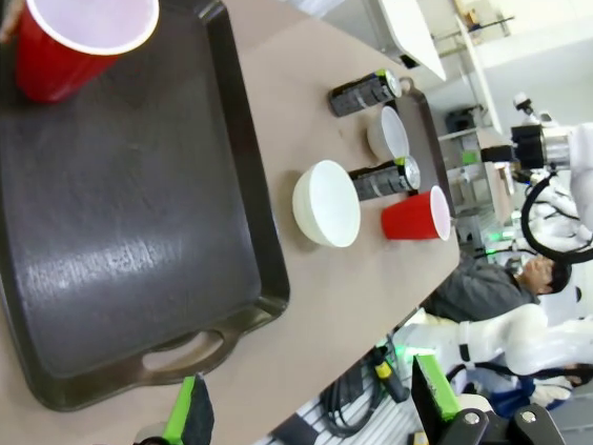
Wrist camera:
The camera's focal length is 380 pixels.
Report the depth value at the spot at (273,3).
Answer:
~534 mm
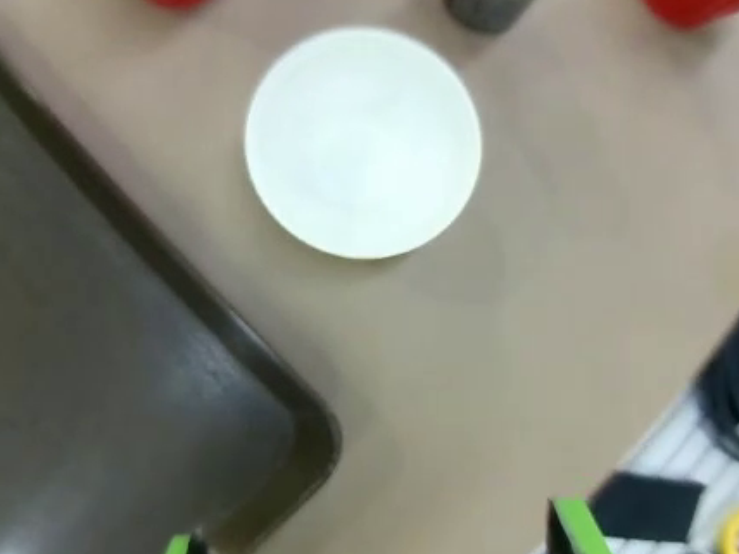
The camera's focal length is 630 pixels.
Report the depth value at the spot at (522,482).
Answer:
~321 mm
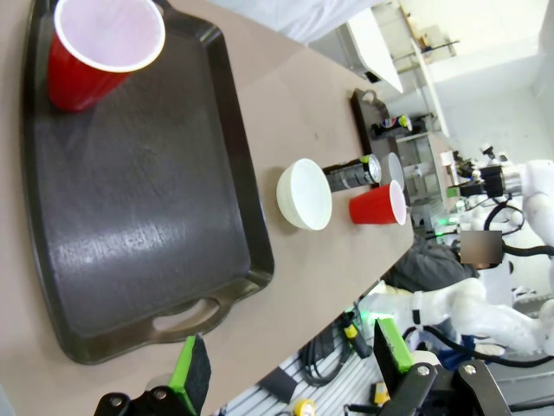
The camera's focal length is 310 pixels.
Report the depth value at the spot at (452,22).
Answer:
~2860 mm
